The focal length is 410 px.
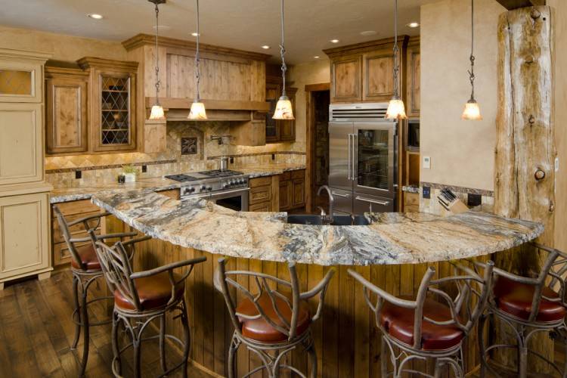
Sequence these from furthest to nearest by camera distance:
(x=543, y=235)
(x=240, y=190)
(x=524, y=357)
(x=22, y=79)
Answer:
(x=240, y=190) > (x=22, y=79) > (x=543, y=235) > (x=524, y=357)

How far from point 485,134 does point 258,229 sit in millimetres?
2371

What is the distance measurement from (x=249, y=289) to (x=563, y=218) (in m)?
2.94

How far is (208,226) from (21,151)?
9.68ft

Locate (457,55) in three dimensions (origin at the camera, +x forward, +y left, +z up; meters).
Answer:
(3.67, -1.56, 1.20)

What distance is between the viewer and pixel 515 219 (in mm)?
2639

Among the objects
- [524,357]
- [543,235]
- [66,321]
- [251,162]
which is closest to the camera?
[524,357]

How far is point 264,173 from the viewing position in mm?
6320

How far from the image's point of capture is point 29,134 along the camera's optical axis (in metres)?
4.18

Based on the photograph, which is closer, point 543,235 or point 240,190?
point 543,235

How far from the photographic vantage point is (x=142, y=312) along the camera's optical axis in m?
2.24

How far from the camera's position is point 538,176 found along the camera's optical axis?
269 centimetres

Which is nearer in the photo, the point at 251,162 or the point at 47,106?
the point at 47,106

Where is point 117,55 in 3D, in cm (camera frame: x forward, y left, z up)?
(539, 219, 176)

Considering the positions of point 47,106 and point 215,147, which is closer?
point 47,106

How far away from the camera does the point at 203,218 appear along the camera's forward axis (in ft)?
8.28

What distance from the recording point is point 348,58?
18.4 ft

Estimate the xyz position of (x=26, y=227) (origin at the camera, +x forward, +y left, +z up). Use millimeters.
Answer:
(4207, 2655, -402)

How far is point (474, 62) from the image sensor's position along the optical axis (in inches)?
139

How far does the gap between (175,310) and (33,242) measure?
2.29m

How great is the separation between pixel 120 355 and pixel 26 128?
2.70m

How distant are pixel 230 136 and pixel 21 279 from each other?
354 cm

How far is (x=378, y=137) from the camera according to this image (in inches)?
206
